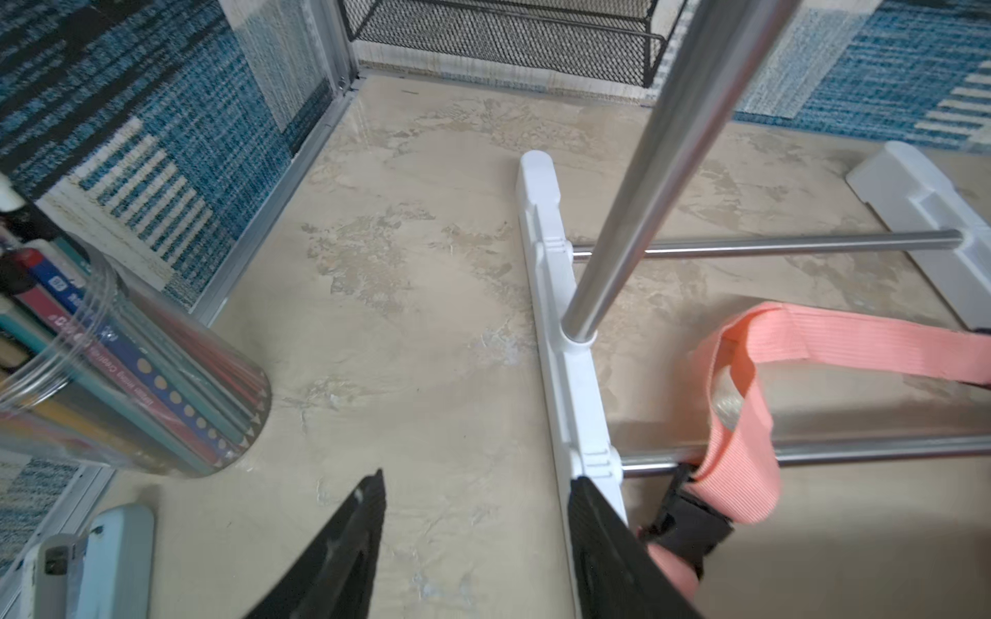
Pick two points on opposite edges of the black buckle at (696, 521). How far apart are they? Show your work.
True size ≈ 4.1 cm
Edges: (662, 500), (723, 539)
Apparent size = √((723 − 662)² + (539 − 500)²) = 72 px
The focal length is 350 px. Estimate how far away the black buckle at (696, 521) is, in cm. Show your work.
Distance from the camera = focal length × true size / apparent size = 350 × 4.1 / 72 = 19.9 cm
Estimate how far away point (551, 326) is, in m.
0.262
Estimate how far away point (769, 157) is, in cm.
41.2
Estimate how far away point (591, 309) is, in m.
0.196
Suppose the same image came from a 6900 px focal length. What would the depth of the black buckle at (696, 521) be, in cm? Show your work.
Distance from the camera = focal length × true size / apparent size = 6900 × 4.1 / 72 = 392.9 cm
